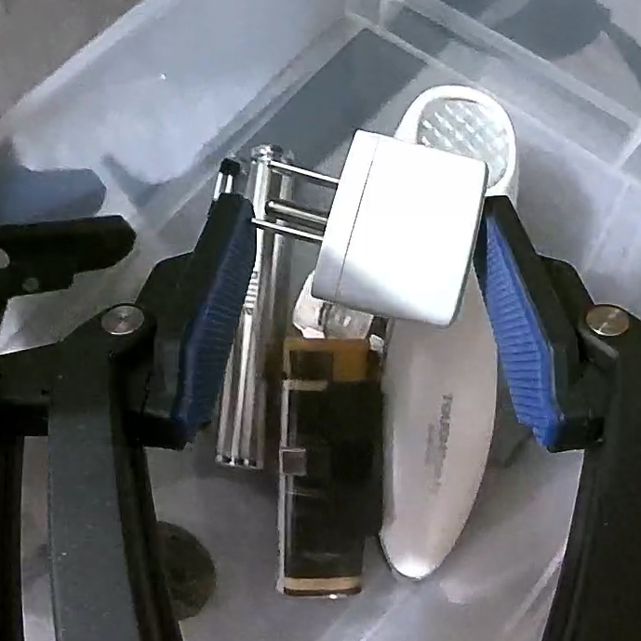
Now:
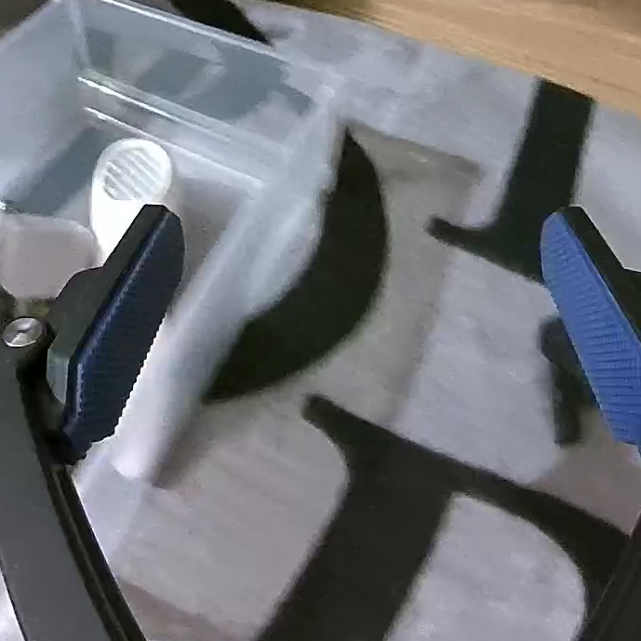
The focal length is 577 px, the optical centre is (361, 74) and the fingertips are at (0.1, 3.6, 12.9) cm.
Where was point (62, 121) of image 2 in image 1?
[319, 30]
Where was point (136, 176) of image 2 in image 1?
[470, 142]
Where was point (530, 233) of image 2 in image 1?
out of view
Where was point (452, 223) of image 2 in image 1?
out of view
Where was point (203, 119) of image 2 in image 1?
[526, 55]
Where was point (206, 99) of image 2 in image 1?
[520, 25]
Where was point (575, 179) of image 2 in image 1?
out of view
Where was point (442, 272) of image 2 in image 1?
out of view
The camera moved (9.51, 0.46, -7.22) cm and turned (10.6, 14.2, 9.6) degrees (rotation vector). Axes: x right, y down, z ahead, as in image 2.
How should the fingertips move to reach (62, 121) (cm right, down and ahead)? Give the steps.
In image 1: (319, 30)
Lens distortion: too large to triangulate
Depth by eye ≈ 29.6 cm
Right of the camera ≈ -17.0 cm
Down from the camera ≈ 2.7 cm
From the fingertips = (right, down, depth) - fingertips = (-17.0, 2.7, 29.6) - (0.1, 3.6, 12.9) = (-17.1, -0.9, 16.7) cm
If I closed now, would that point be between the fingertips? no
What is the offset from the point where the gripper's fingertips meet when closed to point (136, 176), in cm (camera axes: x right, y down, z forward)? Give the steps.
In image 1: (470, 142)
Lens distortion: too large to triangulate
Depth by eye ≈ 23.7 cm
Right of the camera ≈ -9.9 cm
Down from the camera ≈ 4.5 cm
From the fingertips = (right, down, depth) - fingertips = (-9.9, 4.5, 23.7) - (0.1, 3.6, 12.9) = (-10.0, 0.9, 10.8) cm
If I closed now, would that point be between the fingertips? no
